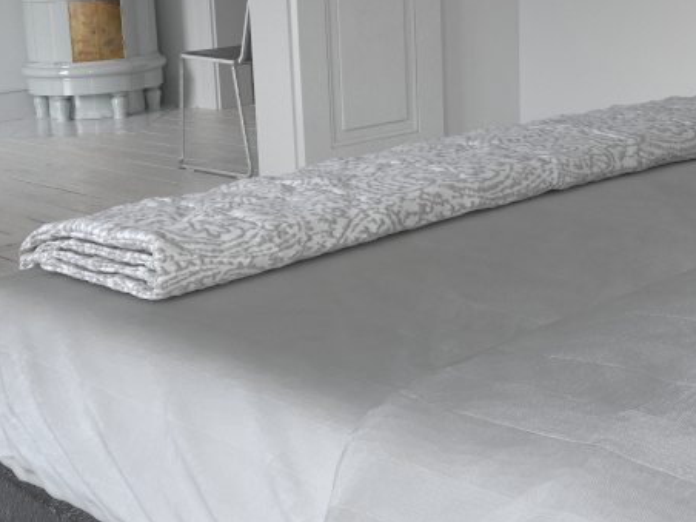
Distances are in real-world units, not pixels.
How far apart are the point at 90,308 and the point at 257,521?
1.27 feet

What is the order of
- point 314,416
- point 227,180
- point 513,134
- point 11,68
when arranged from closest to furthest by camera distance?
point 314,416 < point 513,134 < point 227,180 < point 11,68

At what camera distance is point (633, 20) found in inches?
198

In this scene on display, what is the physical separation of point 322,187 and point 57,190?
369cm

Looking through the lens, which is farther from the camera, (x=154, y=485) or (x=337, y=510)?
(x=154, y=485)

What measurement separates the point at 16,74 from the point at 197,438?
6467mm

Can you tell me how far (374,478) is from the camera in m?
1.02

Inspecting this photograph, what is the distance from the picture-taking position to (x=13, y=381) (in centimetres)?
145

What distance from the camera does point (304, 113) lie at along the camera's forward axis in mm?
4720

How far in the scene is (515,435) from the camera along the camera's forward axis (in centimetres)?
99

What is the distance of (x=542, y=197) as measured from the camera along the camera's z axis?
170 cm

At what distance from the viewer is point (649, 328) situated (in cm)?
111

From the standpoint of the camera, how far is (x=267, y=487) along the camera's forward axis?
1128mm

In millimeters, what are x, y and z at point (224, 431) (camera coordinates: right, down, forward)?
(-107, 148, 1179)

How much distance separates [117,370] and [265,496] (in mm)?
262

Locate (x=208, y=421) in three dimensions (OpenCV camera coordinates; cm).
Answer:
(-12, 14, 120)

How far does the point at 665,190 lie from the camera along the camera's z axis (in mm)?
1702

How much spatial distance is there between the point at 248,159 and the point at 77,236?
3571mm

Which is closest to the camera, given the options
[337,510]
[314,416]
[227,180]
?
[337,510]

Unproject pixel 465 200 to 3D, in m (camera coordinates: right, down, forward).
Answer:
(0.13, -0.07, 1.61)

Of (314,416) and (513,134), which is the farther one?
(513,134)

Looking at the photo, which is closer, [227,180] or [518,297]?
[518,297]

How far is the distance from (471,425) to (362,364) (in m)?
0.18
